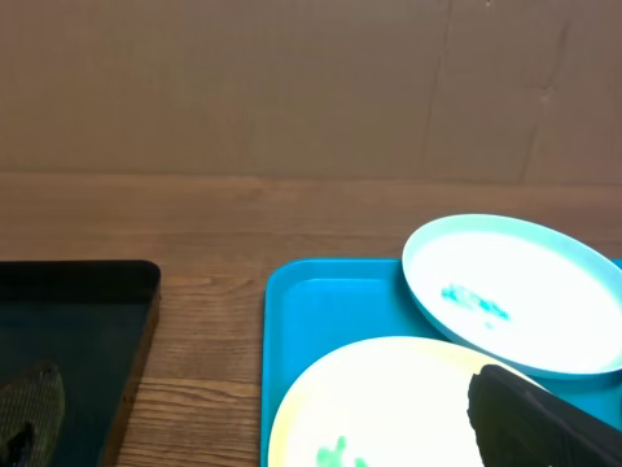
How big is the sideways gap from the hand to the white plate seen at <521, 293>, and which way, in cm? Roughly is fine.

Probably 22 cm right.

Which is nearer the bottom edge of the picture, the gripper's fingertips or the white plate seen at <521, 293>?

The gripper's fingertips are closer to the bottom edge than the white plate seen at <521, 293>.

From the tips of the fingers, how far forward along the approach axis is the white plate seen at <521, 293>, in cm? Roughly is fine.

Approximately 23 cm.

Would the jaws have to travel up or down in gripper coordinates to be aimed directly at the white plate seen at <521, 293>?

It's down.

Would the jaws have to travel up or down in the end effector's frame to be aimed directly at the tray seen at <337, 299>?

Shift down.

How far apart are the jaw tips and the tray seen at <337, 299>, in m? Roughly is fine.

That's about 0.28 m.

